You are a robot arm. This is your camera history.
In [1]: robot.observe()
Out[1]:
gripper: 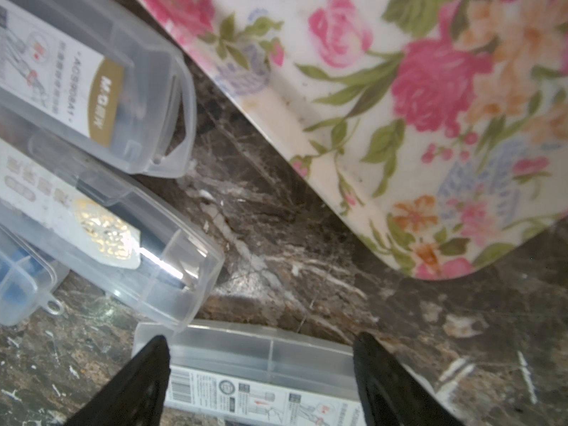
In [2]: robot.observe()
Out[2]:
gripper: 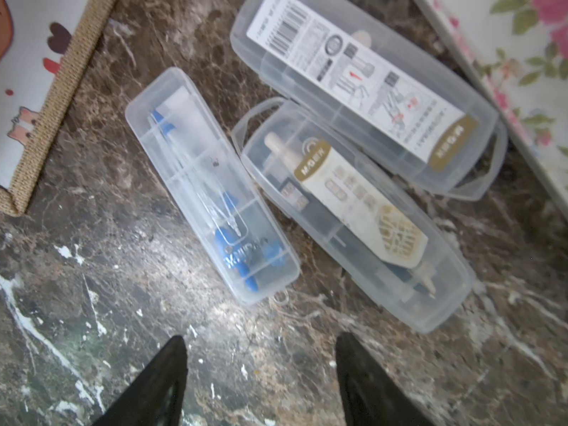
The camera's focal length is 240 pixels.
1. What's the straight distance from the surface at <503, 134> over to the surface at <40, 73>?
25.3 centimeters.
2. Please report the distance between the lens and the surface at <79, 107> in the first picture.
6.9 centimeters.
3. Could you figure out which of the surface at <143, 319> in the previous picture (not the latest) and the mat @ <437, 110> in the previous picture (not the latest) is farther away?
The surface at <143, 319> in the previous picture (not the latest).
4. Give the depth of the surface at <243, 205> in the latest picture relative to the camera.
12.8 centimeters.
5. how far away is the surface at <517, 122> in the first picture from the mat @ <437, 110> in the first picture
2.4 centimeters.
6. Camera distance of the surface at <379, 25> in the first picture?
7.5 centimeters.
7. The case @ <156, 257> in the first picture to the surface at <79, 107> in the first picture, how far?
5.3 centimeters.
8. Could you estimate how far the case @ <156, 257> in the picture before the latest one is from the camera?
8.8 centimeters.
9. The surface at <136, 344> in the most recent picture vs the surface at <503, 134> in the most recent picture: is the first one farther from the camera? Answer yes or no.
Yes.
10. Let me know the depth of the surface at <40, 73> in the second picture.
13.2 centimeters.
